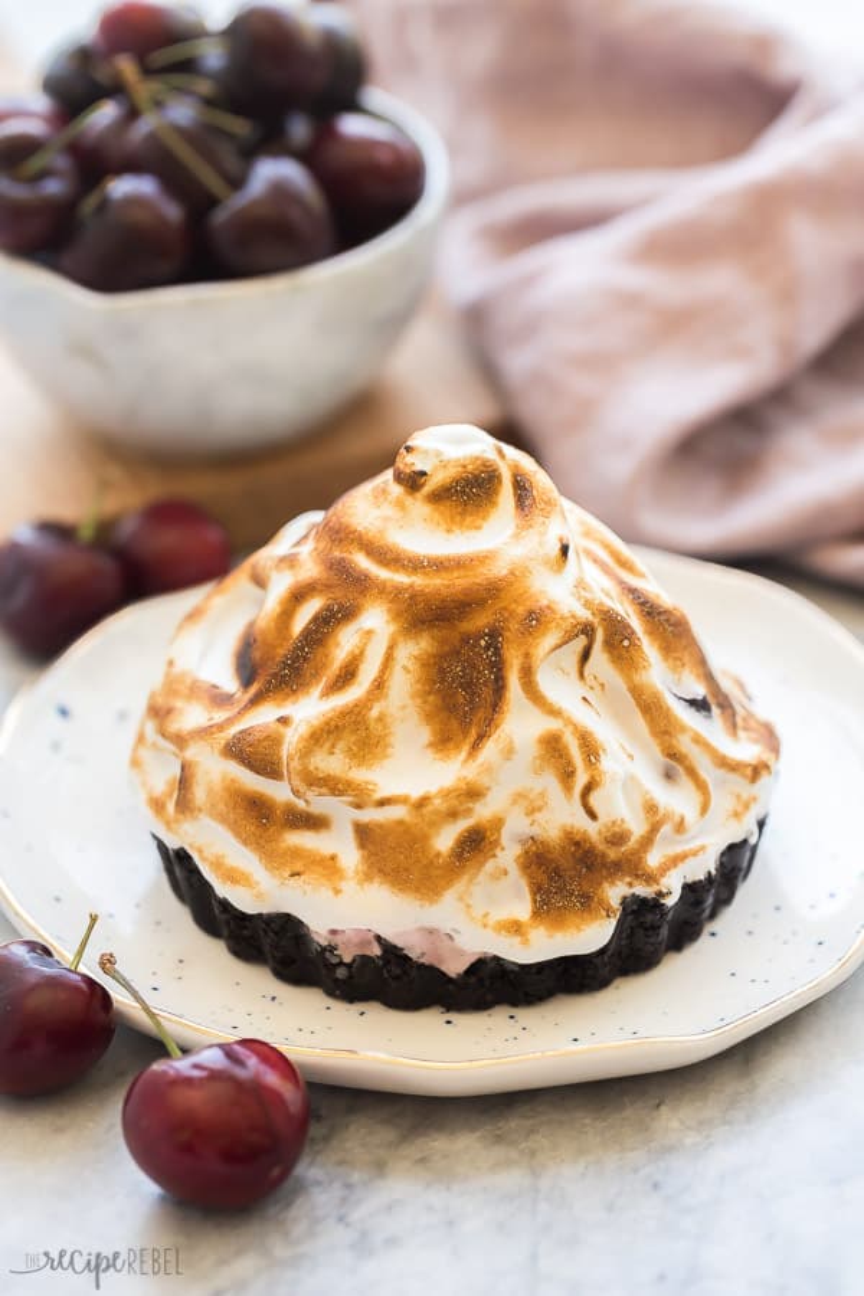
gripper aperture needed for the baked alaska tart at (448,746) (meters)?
0.100 m
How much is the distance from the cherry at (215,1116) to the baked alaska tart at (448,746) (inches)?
2.8 in
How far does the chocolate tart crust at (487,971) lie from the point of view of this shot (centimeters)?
41.0 cm
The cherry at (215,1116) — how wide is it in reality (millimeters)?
26 mm
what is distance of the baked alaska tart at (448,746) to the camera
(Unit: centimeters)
41.0 cm
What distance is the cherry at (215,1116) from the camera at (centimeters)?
38.0 cm
